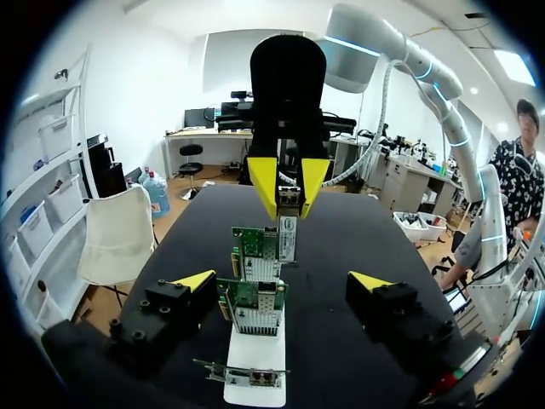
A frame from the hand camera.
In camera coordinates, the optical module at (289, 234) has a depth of 13.4 centimeters.
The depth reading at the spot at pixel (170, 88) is 190.3 centimeters.
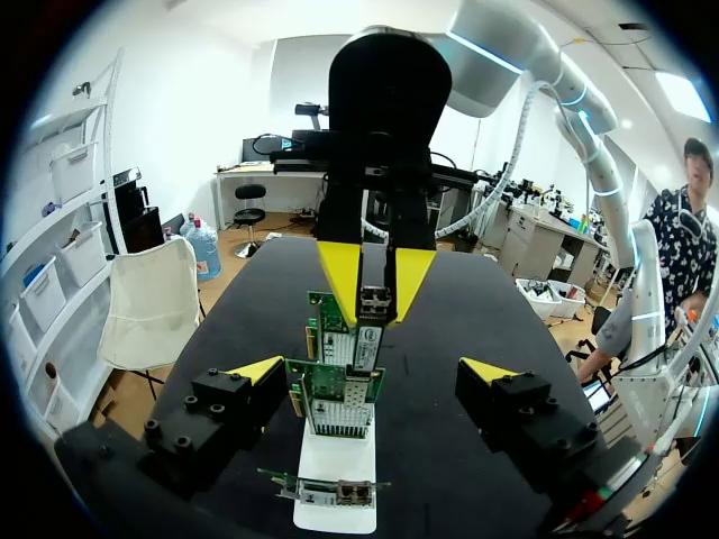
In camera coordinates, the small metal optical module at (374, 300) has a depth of 12.4 centimeters.
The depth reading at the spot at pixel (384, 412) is 25.5 centimeters.
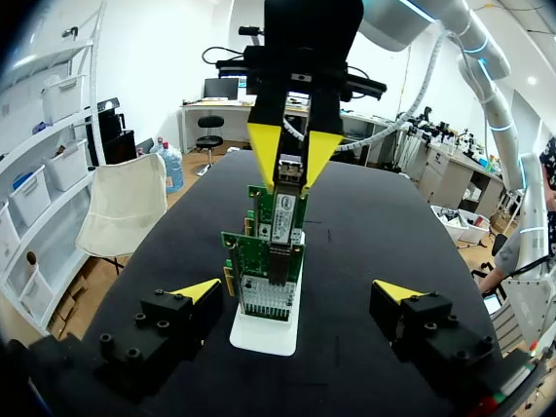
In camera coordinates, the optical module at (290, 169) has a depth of 12.7 centimeters.
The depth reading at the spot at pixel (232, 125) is 296.5 centimeters.
